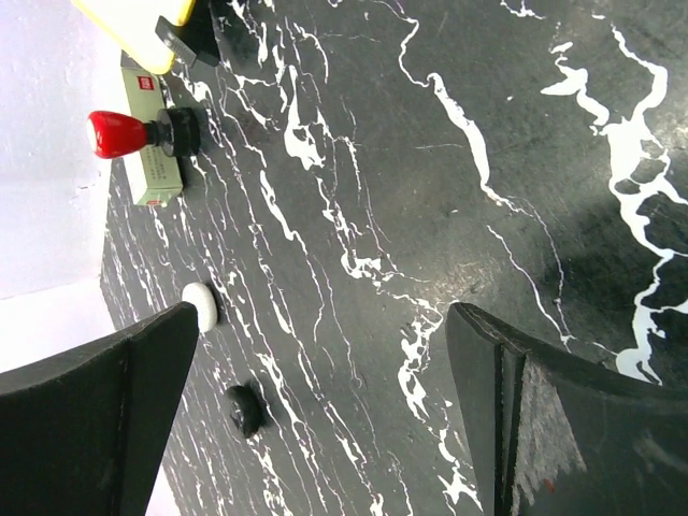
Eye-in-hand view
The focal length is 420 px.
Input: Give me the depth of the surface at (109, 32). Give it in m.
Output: Approximately 0.30 meters
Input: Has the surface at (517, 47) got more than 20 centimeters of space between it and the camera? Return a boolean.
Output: False
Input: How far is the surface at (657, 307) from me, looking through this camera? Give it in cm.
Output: Approximately 12 centimeters
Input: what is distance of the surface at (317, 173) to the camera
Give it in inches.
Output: Approximately 9 inches
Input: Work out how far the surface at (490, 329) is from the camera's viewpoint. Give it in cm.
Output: Approximately 11 centimeters
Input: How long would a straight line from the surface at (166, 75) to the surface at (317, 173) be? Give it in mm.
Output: Approximately 232 millimeters
